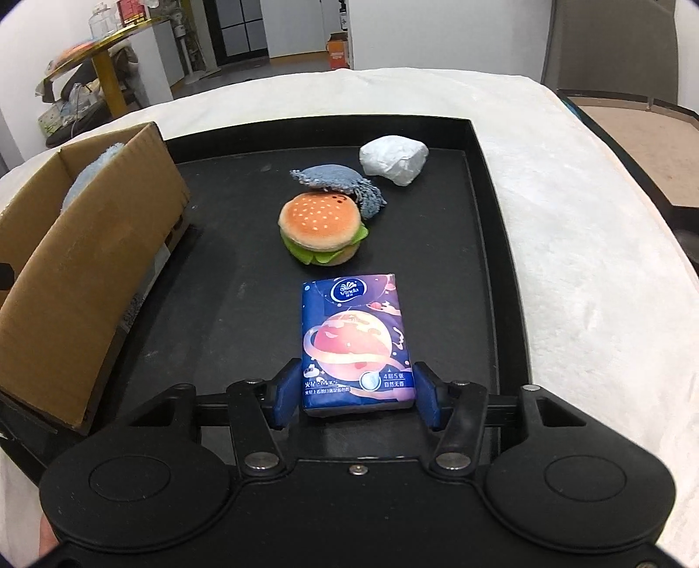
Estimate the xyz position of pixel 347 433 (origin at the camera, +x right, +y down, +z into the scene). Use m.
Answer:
(-0.004, 0.063, 0.131)

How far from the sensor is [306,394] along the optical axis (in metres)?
0.122

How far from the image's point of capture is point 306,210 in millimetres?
178

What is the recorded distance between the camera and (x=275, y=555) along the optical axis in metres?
0.036

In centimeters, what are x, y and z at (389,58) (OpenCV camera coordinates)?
(13.8, -92.8, 108.4)

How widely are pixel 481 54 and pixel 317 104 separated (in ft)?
3.677

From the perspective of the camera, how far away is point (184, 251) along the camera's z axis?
0.681 feet

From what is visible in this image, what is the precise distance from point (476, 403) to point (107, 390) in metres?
0.191

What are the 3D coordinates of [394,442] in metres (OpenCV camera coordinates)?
(0.017, 0.066, 0.127)

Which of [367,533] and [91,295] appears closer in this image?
[367,533]

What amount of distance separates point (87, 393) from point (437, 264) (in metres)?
0.204

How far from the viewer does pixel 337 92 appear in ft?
1.299

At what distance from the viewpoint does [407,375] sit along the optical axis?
125 millimetres

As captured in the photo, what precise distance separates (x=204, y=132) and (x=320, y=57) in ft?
7.305

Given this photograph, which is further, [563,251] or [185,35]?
[185,35]

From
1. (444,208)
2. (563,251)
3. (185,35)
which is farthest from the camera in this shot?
(185,35)

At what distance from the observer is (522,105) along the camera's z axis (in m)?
0.334

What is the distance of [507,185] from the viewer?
227 mm

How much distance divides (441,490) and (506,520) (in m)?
0.015

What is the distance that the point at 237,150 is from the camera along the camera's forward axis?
27.6cm

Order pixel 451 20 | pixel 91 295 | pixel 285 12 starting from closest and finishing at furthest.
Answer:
pixel 91 295 → pixel 451 20 → pixel 285 12

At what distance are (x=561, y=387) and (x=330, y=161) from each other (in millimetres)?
229
